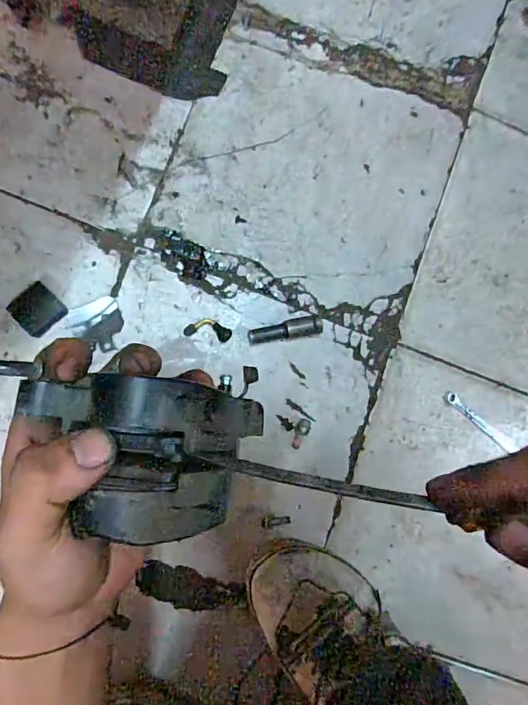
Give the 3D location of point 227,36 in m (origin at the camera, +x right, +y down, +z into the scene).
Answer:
(-0.042, -0.363, 0.504)

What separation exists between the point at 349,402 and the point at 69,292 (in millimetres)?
321

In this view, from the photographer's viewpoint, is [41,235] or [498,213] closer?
[41,235]

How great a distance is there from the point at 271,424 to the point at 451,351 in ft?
0.752

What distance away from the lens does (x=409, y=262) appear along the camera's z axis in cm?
51.1

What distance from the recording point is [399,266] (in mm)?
510

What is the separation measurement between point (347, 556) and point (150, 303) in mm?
346

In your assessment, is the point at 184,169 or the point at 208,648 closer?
the point at 208,648

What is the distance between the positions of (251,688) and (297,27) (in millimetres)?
701

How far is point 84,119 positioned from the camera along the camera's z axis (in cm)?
47.6

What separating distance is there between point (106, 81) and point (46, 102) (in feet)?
0.221

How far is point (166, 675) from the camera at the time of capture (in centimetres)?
42.4

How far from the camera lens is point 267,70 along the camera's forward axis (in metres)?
0.504

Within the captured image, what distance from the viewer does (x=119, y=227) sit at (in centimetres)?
47.1

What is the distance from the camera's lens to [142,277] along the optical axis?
18.47 inches

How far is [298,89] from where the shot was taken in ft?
1.669

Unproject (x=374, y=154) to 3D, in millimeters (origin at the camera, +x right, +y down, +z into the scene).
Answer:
(130, -232, 516)

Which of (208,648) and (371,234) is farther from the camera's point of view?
(371,234)

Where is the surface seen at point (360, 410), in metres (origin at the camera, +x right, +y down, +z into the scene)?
(0.106, 0.064, 0.486)

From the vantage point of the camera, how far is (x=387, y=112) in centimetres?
52.2

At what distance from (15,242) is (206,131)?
23.8cm
